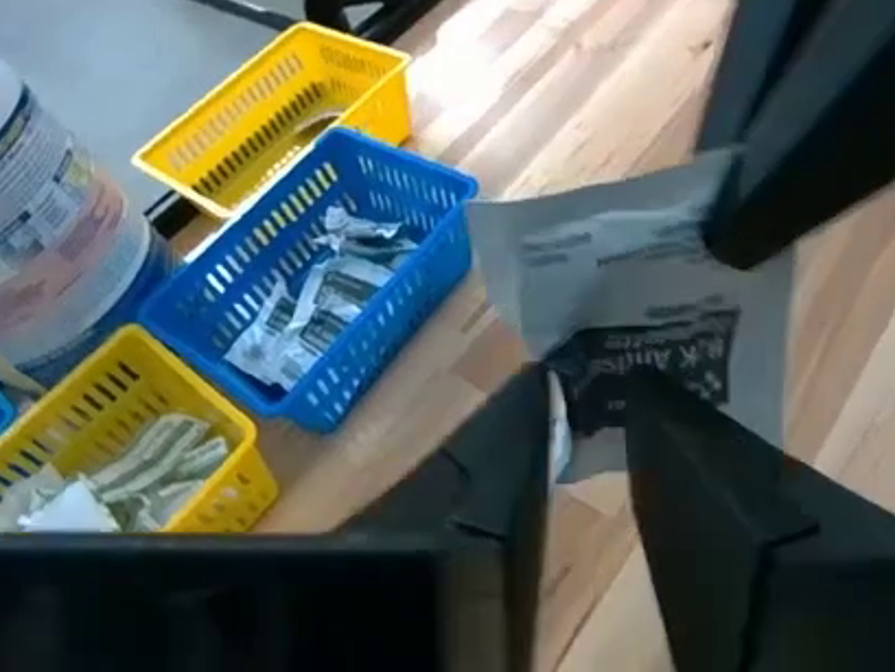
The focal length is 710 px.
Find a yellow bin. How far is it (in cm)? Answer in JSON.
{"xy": [324, 73], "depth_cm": 51.2}
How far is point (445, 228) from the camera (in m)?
0.350
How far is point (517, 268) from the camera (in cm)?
9.3
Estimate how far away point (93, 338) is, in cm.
34.1
